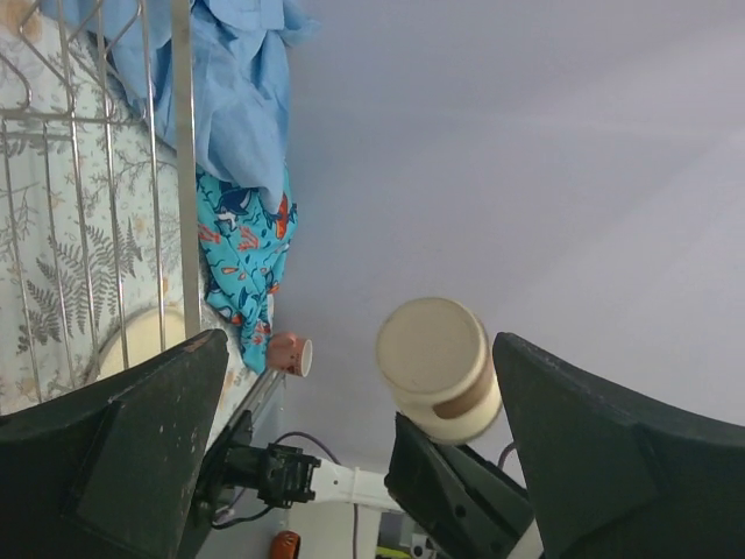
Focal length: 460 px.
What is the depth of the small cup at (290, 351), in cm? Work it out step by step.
Real size ≈ 6.8 cm
Edge pixels: (284, 371), (295, 335)
Apparent size = √((295 − 284)² + (371 − 335)²) = 38 px
Depth = focal length × real size / apparent size = 460 × 6.8 / 38 = 82.3 cm
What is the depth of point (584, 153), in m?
0.739
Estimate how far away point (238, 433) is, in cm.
75.0
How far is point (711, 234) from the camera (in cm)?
73.7
